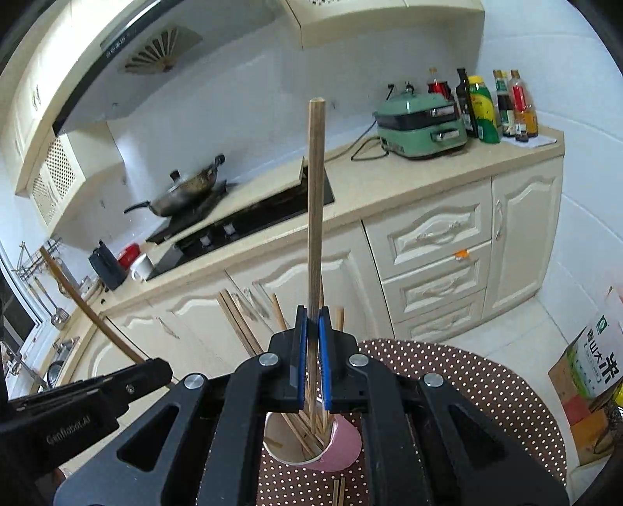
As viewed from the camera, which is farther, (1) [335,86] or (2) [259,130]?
(2) [259,130]

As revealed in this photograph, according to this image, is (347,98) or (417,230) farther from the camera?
(347,98)

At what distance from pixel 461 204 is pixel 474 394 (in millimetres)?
500

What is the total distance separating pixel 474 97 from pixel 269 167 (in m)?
0.88

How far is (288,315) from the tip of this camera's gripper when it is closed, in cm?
66.2

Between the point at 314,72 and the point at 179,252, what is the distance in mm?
932

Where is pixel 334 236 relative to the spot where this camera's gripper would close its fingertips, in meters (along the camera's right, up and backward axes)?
(0.059, 0.081, -0.473)

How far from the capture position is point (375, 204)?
0.55 meters

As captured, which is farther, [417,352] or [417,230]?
[417,230]

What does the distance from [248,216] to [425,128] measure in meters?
0.63

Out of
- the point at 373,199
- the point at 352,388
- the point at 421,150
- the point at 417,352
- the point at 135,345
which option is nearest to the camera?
the point at 352,388

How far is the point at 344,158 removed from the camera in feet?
3.12

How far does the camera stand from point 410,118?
0.57 m

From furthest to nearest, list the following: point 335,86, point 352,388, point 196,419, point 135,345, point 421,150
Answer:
point 135,345
point 335,86
point 421,150
point 352,388
point 196,419

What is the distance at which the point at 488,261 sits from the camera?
66.2 centimetres

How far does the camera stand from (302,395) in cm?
6.5

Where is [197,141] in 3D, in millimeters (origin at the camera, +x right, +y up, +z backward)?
(-537, 531, -958)

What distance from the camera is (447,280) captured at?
70.0 centimetres

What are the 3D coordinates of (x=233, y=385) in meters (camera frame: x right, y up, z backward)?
(-0.024, -0.041, -0.063)

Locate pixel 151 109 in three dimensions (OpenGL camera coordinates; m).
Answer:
(-0.789, 0.714, -0.831)

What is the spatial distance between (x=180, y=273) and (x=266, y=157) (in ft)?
2.13

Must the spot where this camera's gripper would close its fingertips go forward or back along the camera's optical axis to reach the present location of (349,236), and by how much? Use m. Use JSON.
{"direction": "forward", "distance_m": 0.474}

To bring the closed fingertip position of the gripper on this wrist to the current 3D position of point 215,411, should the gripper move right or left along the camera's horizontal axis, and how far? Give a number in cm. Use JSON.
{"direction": "left", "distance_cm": 3.2}

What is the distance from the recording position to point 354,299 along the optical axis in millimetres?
730

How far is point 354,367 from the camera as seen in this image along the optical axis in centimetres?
7.6

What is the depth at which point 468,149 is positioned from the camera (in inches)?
23.45

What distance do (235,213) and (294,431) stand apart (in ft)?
2.15
